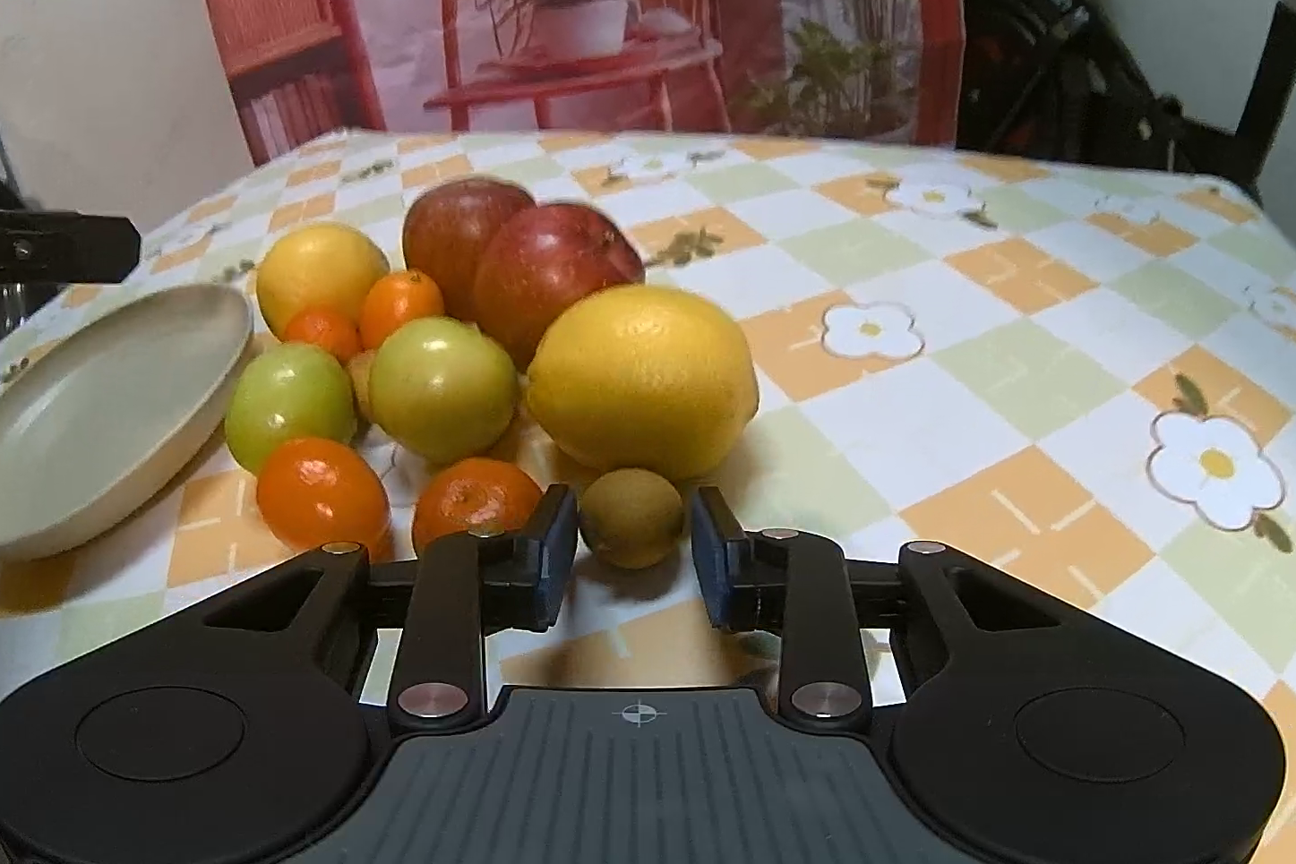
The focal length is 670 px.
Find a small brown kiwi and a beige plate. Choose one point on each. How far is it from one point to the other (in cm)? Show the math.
Small brown kiwi: at (630, 517), depth ≈ 13.6 cm
Beige plate: at (97, 421), depth ≈ 25.7 cm
Difference across the image ≈ 27.1 cm
Depth difference = 25.7 − 13.6 = 12.1 cm
Total distance = √(difference across the image² + depth difference²) = √(27.1² + 12.1²) = 29.7 cm
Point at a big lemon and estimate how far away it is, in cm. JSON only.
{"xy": [642, 380], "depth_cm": 16.5}
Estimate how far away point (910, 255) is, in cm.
28.4
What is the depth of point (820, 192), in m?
0.358
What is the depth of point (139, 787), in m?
0.035
